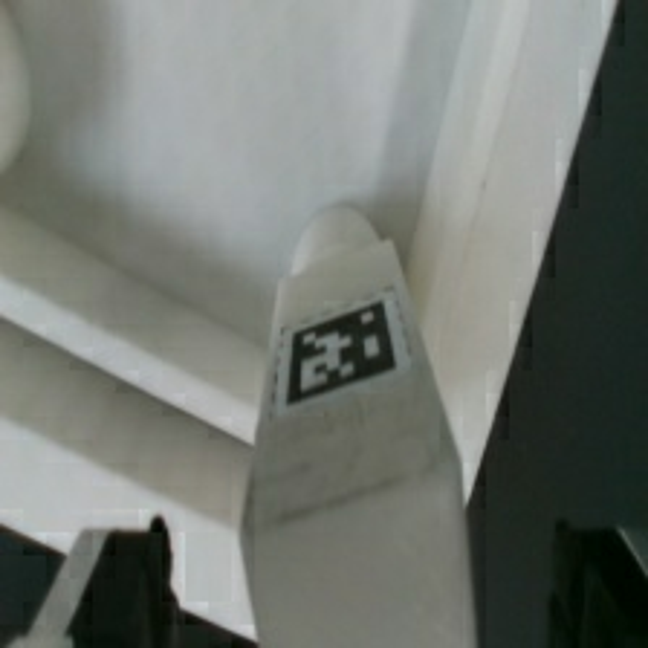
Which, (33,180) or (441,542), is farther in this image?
(33,180)

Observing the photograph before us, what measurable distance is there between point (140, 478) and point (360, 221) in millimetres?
77

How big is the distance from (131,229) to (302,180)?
5.4 centimetres

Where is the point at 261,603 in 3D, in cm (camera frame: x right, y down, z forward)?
(-0.9, 2.1, 6.1)

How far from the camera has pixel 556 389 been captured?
6.46 inches

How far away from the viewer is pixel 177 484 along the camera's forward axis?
0.136 meters

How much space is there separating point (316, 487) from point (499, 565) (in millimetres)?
140

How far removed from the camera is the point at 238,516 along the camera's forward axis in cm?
13.9

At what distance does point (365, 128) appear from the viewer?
0.140 metres

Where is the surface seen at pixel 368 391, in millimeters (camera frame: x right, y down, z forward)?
(7, 7, 75)

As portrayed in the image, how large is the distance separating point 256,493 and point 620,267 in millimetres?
145

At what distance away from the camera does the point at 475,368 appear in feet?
0.423

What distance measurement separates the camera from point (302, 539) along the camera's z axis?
6.0 centimetres

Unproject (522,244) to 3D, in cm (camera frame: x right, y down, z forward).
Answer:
(5.2, -1.1, 12.2)

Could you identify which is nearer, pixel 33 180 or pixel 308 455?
pixel 308 455

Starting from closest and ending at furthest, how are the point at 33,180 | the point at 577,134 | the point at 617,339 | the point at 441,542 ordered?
the point at 441,542
the point at 577,134
the point at 33,180
the point at 617,339

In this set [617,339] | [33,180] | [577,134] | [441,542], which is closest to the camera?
[441,542]

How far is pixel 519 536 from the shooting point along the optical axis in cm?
17.6

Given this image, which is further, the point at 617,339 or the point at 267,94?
the point at 617,339

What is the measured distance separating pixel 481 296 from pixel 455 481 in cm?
7.1

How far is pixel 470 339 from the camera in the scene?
127mm

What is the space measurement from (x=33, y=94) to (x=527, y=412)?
170mm

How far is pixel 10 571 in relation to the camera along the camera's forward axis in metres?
0.168
